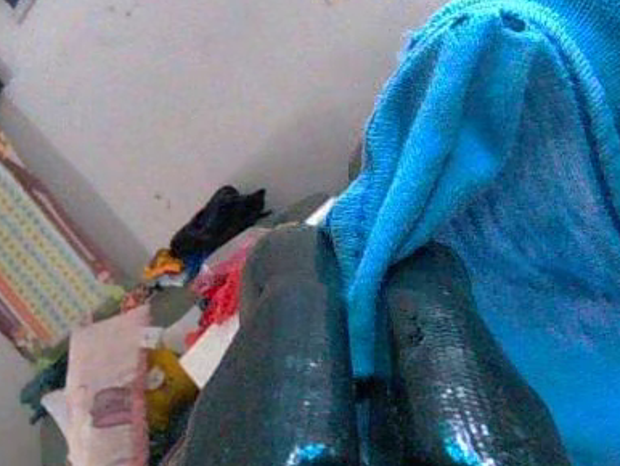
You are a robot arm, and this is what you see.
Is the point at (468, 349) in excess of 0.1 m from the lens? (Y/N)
N

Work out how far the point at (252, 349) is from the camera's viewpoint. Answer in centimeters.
about 6.8 cm

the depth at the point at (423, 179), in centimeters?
about 8.4 cm

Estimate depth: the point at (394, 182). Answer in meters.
about 0.086 m

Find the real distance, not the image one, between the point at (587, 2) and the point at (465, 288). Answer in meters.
about 0.052 m

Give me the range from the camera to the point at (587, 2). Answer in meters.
about 0.100 m

